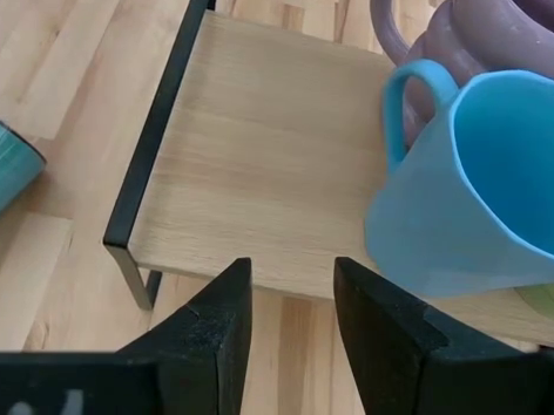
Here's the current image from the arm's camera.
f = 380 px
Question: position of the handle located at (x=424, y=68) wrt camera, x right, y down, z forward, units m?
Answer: (0.077, -0.064, 0.177)

